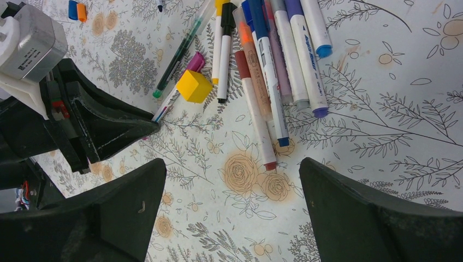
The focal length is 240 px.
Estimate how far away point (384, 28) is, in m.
0.180
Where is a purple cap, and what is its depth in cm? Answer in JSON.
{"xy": [196, 64], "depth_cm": 27.2}
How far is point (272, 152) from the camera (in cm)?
22.2
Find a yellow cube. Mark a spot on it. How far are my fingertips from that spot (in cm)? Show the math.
Where the fingertips would meet: at (232, 162), depth: about 14.9 cm
Yellow cube: at (193, 84), depth: about 25.1 cm
Ahead = object depth - fingertip depth = 25.1 - 14.9 = 10.2 cm
Right of the fingertips: about -4.2 cm
Down from the fingertips: about -7.0 cm
Distance = sqrt(ahead^2 + right^2 + down^2) = sqrt(10.2^2 + (-4.2)^2 + (-7.0)^2) = 13.1 cm
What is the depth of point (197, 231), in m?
0.278
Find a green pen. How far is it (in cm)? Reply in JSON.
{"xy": [203, 16], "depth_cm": 27.4}
